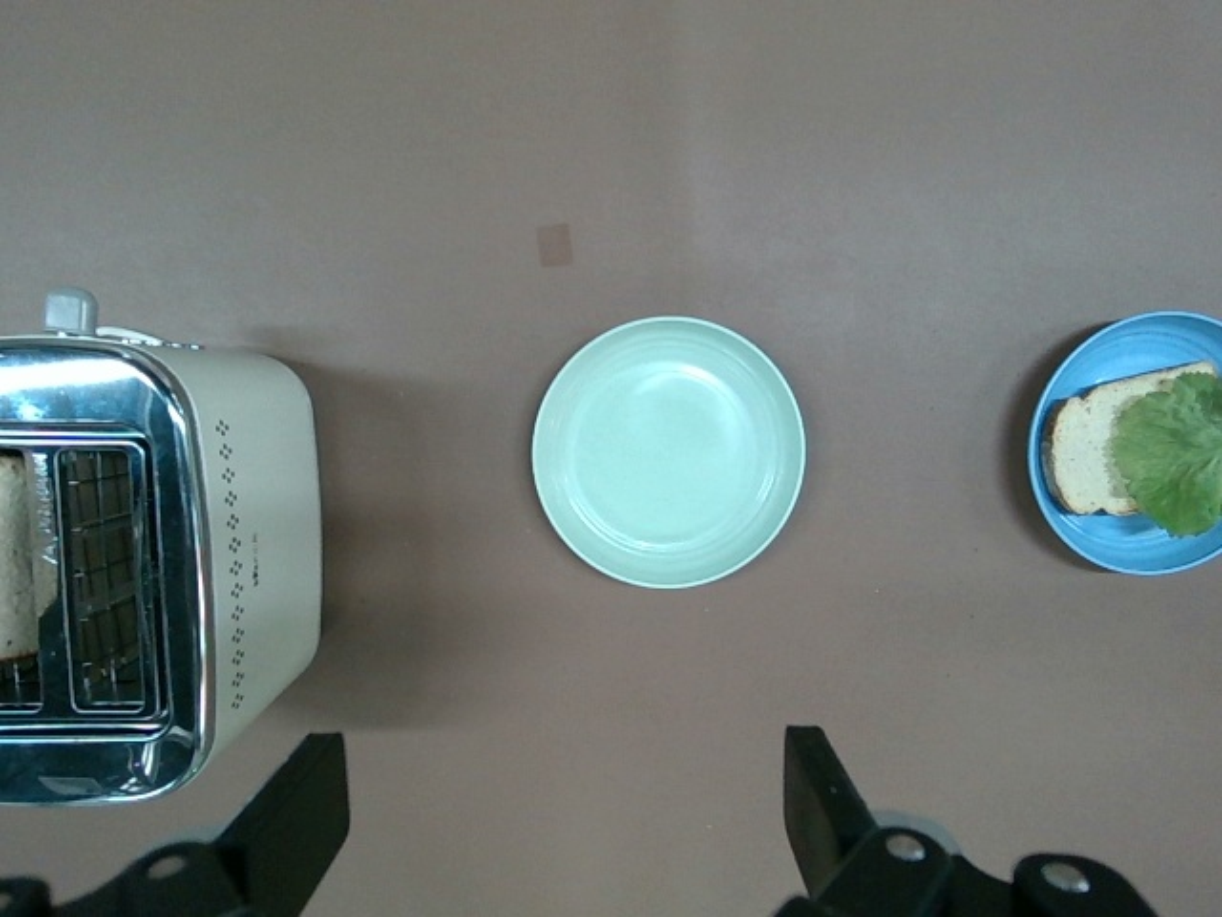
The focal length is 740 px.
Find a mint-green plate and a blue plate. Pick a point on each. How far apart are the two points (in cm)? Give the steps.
Mint-green plate: pixel (669, 457), depth ≈ 55.6 cm
Blue plate: pixel (1148, 342), depth ≈ 55.5 cm
Difference in the image plane ≈ 37.3 cm
Depth difference = 55.6 - 55.5 = 0.1 cm
Total distance = √(difference in the image plane² + depth difference²) = √(37.3² + 0.1²) = 37.3 cm
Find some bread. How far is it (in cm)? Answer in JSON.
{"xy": [1079, 472], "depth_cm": 55.4}
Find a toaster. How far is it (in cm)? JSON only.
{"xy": [163, 520], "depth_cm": 37.5}
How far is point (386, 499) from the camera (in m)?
0.56
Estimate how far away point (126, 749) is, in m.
0.39
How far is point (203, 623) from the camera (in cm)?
38.8
